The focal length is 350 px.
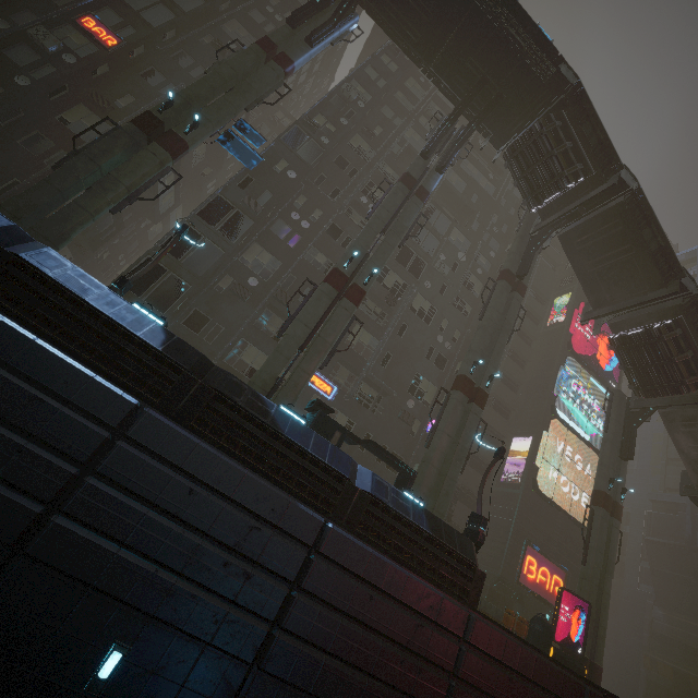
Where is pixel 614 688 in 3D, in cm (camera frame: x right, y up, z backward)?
(2999, -3836, -3941)

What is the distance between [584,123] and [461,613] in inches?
1020

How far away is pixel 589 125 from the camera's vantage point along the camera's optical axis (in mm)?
20531

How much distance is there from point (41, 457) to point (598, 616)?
2709cm

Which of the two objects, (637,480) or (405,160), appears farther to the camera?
(637,480)

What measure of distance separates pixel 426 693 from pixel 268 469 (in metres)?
7.93

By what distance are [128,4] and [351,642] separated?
116 ft

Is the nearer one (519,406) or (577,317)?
(519,406)

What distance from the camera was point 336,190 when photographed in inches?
1099

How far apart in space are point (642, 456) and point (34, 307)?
6989 cm

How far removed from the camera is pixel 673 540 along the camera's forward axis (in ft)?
134

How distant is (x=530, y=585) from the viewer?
25.4 meters

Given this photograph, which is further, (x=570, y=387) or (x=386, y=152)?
(x=570, y=387)

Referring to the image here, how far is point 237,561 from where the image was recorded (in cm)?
895

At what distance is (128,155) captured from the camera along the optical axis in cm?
1494

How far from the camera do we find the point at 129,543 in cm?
805

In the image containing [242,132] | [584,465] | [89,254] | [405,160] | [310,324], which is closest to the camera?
[310,324]

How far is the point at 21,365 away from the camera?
315 inches

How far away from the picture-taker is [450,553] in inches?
487

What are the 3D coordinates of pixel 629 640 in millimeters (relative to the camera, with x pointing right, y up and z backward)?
(32866, -34143, -40844)

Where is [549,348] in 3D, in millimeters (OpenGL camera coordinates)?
(20088, 55, -35031)

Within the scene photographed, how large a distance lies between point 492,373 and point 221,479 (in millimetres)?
16515

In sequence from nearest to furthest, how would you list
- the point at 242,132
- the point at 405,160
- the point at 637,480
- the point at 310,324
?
the point at 310,324, the point at 242,132, the point at 405,160, the point at 637,480
